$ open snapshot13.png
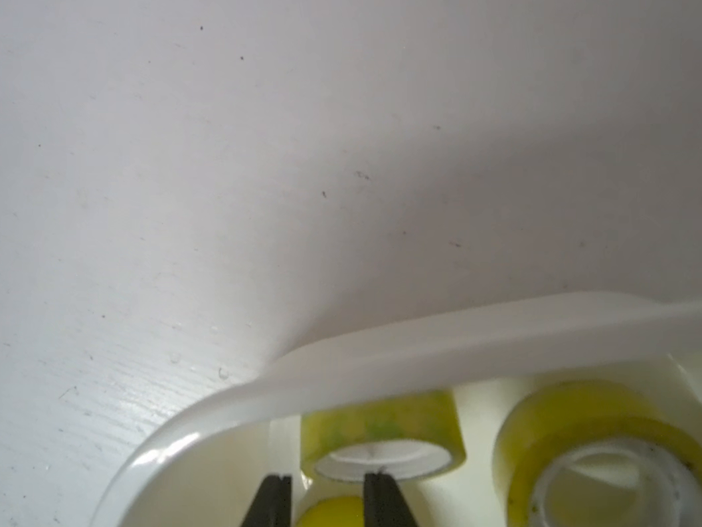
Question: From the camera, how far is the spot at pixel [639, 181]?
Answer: About 12.7 cm

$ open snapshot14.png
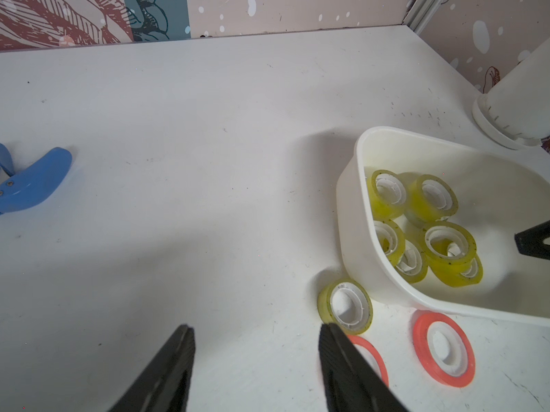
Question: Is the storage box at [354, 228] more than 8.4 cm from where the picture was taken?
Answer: Yes

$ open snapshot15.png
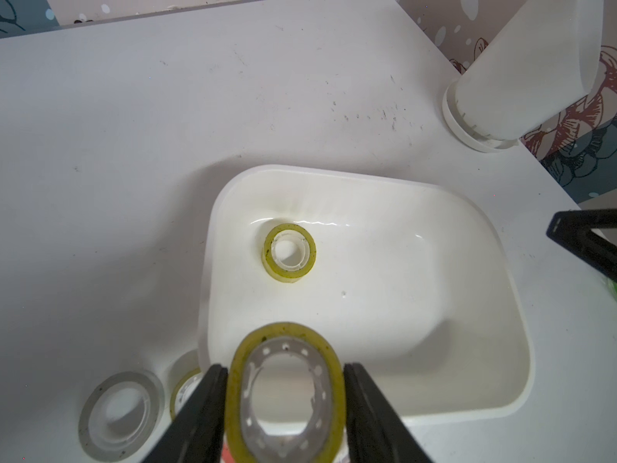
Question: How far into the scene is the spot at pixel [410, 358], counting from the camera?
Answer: About 24.9 cm

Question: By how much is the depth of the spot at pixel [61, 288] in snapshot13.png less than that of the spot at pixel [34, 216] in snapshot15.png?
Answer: 4.7 cm

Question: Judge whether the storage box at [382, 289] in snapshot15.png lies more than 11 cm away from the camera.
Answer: Yes

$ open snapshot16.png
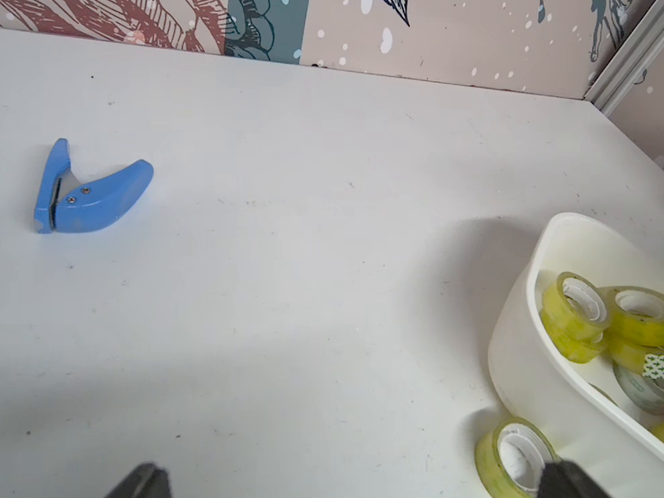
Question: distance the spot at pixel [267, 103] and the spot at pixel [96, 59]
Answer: About 13.9 cm

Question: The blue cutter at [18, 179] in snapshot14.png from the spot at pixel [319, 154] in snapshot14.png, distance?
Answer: About 29.1 cm

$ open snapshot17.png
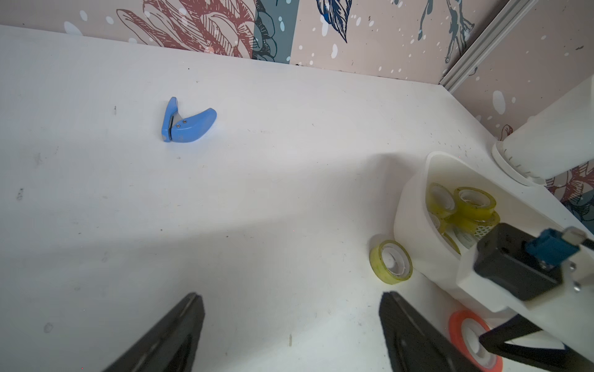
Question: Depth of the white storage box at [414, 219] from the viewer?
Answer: About 23.5 cm

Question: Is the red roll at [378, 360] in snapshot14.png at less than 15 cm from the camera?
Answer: No

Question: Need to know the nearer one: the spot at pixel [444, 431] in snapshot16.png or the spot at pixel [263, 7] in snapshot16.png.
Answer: The spot at pixel [444, 431] in snapshot16.png

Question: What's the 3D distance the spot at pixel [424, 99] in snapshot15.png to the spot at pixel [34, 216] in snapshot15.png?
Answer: About 47.6 cm

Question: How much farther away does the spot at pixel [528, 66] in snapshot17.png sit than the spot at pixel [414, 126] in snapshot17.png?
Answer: About 9.1 cm

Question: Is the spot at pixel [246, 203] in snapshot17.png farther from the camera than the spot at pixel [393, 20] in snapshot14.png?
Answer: No

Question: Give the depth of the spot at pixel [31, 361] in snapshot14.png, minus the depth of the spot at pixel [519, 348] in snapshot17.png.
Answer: -4.6 cm

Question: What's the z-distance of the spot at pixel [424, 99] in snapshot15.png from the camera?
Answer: About 39.7 cm

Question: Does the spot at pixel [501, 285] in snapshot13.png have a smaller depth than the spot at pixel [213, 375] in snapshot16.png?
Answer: Yes

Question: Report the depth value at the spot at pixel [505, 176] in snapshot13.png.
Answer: About 13.0 cm

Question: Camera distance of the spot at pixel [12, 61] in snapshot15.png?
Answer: About 23.5 cm

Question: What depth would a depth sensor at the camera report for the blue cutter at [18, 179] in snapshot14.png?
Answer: About 16.5 cm

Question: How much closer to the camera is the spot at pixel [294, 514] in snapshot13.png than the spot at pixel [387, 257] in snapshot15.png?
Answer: 13.0 cm

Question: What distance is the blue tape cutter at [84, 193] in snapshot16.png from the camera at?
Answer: About 25.3 cm

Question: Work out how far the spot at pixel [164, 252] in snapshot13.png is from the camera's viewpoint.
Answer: About 14.3 cm

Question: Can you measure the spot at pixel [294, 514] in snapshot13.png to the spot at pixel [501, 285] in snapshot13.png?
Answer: About 9.5 cm

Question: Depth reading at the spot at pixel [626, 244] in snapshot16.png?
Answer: About 34.1 cm

